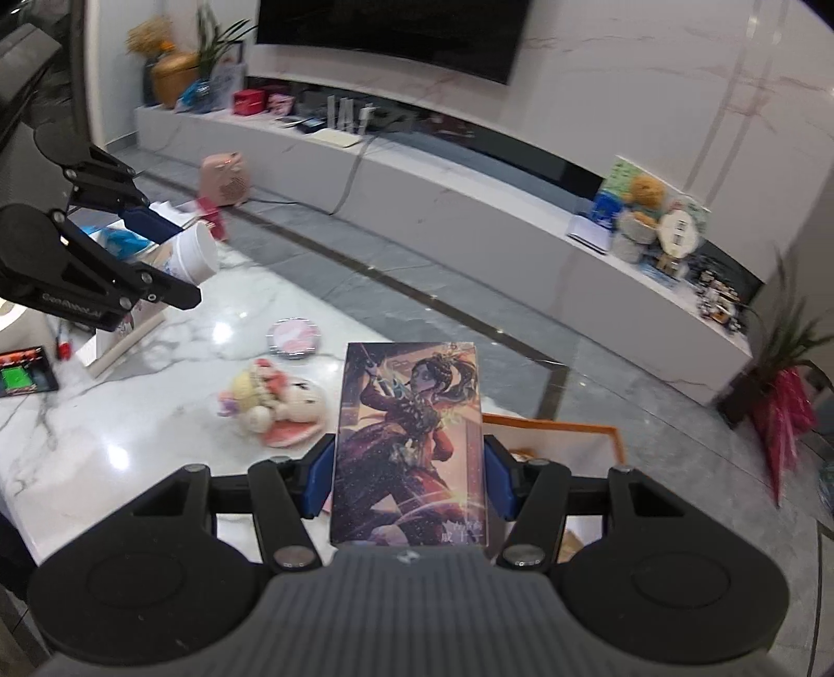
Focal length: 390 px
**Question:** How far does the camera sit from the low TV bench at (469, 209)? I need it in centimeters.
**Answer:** About 125.8 cm

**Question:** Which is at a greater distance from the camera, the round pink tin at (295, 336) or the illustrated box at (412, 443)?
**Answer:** The round pink tin

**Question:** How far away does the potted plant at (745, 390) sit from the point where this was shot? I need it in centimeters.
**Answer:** About 110.0 cm

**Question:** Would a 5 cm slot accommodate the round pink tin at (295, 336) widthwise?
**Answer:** Nope

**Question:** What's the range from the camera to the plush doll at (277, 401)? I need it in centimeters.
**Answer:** About 42.0 cm

